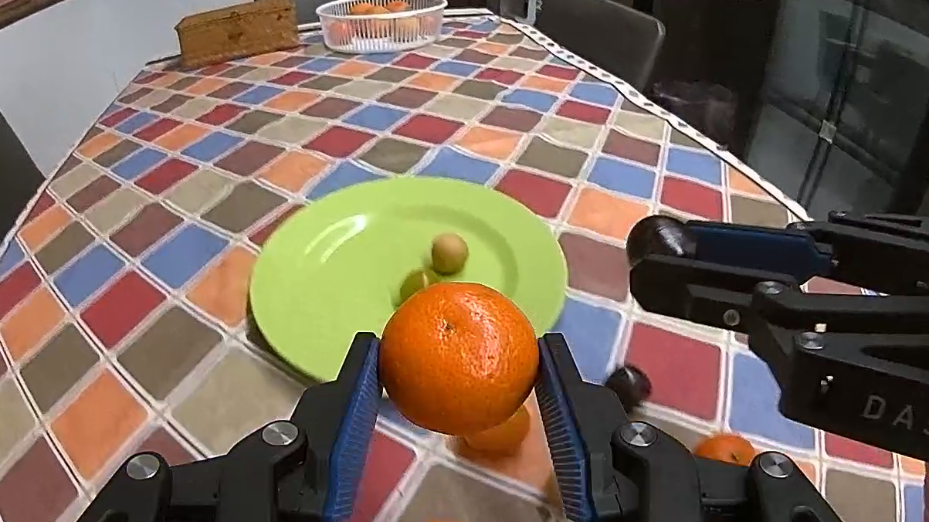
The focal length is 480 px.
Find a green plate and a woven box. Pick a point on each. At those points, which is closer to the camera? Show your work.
Green plate: pixel (332, 269), depth ≈ 34.1 cm
Woven box: pixel (251, 28), depth ≈ 83.4 cm
Comparison: 34.1 < 83.4
Closer to the camera: green plate
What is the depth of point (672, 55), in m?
2.03
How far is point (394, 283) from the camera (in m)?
0.33
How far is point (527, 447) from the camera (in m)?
0.23
